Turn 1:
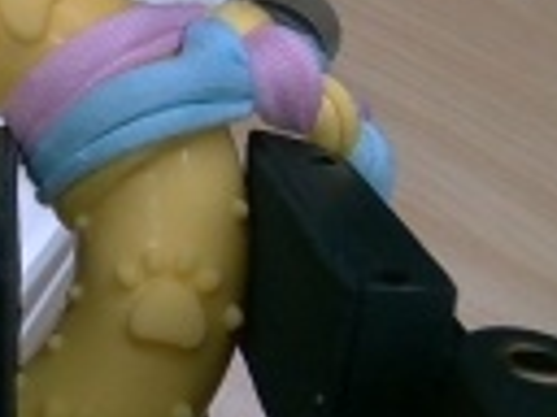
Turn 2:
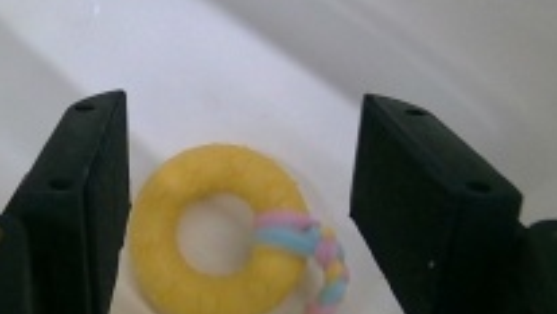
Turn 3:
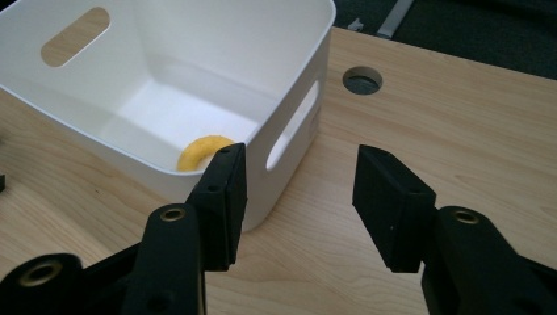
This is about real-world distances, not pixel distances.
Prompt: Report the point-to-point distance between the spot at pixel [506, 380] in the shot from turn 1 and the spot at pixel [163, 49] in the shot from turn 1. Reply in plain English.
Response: Somewhere around 0.04 metres.

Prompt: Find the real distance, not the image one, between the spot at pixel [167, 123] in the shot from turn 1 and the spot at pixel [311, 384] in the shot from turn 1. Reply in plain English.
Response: 0.03 metres

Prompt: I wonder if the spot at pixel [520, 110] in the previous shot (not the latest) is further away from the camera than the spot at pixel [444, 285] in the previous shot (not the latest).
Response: Yes.

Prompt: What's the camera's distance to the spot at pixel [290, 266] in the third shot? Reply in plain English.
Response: That's 0.26 metres.

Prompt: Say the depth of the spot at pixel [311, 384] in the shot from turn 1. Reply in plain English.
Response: The camera is 0.08 metres from the spot at pixel [311, 384] in the shot from turn 1.

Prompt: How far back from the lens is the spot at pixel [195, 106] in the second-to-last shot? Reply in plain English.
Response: 0.25 metres or so.

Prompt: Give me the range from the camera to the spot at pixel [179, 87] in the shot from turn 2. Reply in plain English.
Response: Maybe 0.25 metres.

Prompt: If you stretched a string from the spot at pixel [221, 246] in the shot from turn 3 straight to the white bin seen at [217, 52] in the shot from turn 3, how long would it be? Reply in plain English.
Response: About 0.31 metres.

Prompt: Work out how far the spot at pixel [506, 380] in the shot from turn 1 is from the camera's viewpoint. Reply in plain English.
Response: Looks like 0.07 metres.

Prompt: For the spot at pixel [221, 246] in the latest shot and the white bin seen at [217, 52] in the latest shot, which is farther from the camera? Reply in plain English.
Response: The white bin seen at [217, 52] in the latest shot.

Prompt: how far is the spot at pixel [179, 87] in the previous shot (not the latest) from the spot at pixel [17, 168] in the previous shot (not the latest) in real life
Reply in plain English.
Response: Approximately 0.08 metres.

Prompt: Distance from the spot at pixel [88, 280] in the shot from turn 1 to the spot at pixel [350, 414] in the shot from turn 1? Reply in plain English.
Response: Close to 0.03 metres.

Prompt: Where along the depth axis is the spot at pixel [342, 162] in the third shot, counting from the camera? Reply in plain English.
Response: It's 0.31 metres away.

